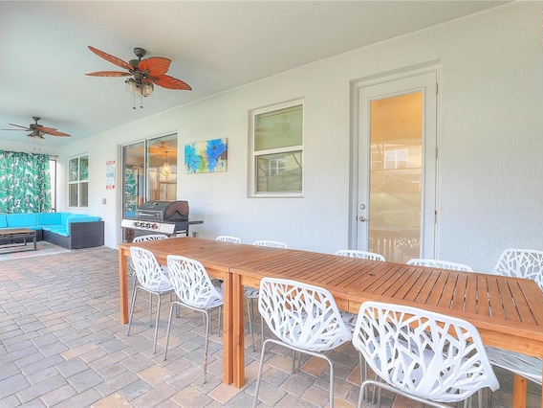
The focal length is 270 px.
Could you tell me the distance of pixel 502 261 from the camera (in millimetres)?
2091

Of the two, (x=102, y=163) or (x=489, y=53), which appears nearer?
(x=489, y=53)

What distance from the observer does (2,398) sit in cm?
157

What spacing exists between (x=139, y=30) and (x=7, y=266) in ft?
15.1

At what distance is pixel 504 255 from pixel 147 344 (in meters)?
2.89

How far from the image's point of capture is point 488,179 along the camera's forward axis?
2.25 meters

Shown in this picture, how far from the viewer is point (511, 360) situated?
125 cm

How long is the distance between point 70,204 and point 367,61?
8.50 m

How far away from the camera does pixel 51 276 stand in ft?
13.2

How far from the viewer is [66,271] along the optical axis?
4.29 meters

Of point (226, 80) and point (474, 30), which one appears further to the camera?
point (226, 80)

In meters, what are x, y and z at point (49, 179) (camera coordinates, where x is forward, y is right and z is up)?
(7.93, -6.43, 0.70)

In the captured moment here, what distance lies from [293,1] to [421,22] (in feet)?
3.88

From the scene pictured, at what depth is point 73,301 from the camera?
307 centimetres

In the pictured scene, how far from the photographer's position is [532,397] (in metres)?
1.58

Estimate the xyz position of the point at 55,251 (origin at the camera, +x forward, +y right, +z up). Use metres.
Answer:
(5.79, -4.55, -1.00)

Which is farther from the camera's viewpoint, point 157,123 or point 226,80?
point 157,123

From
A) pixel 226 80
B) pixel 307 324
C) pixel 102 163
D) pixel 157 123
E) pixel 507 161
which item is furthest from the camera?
pixel 102 163

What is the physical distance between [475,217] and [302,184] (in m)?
1.72

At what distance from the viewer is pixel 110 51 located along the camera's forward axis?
9.28 ft

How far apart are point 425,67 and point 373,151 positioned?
891 millimetres

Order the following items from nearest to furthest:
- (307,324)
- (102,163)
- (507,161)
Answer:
(307,324) → (507,161) → (102,163)

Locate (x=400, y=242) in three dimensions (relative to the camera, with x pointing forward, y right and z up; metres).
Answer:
(2.75, 1.31, -0.40)
